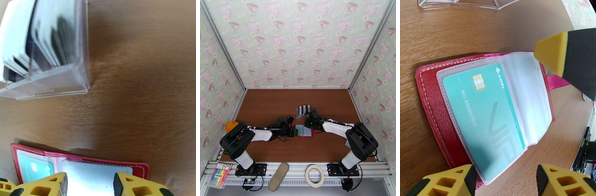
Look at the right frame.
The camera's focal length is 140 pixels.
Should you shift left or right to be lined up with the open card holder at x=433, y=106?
left

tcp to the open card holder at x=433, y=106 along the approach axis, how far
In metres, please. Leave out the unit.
0.008

